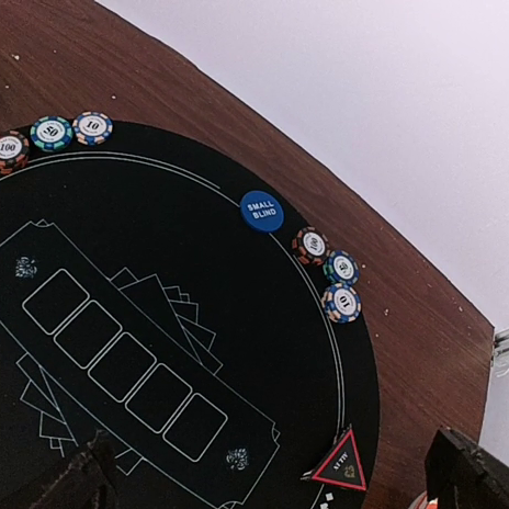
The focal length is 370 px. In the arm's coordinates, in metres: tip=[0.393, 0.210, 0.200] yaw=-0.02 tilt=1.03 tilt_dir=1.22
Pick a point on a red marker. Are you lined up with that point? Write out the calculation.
Red marker: at (341, 466)
Going straight down, the gripper lands at: (156, 454)
Offset right in the picture ≈ 0.156 m
Offset up in the picture ≈ -0.011 m
Picture right, in the arm's axes = (cos(yaw), sin(yaw)) = (cos(-0.02), sin(-0.02)) = (1.000, -0.020)
Picture up, in the arm's axes = (-sin(yaw), cos(yaw)) = (0.020, 1.000)
Move = offset right · picture right + offset up · picture up = 0.156 · (1.000, -0.020) + (-0.011) · (0.020, 1.000) = (0.156, -0.014) m
Goal = tip + move = (0.393, 0.210) + (0.156, -0.014) = (0.549, 0.196) m
Length of the move = √(0.156² + (-0.014)²) = 0.157 m
Lined up (within 0.02 m)? 0.157 ≥ 0.02, so no
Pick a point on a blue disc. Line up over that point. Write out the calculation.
Blue disc: at (260, 210)
Going straight down, the gripper lands at: (156, 454)
Offset right in the picture ≈ 0.078 m
Offset up in the picture ≈ 0.235 m
Picture right, in the arm's axes = (cos(yaw), sin(yaw)) = (cos(-0.02), sin(-0.02)) = (1.000, -0.020)
Picture up, in the arm's axes = (-sin(yaw), cos(yaw)) = (0.020, 1.000)
Move = offset right · picture right + offset up · picture up = 0.078 · (1.000, -0.020) + 0.235 · (0.020, 1.000) = (0.083, 0.233) m
Goal = tip + move = (0.393, 0.210) + (0.083, 0.233) = (0.476, 0.443) m
Length of the move = √(0.083² + 0.233²) = 0.247 m
Already lined up (within 0.02 m)? 0.247 ≥ 0.02, so no
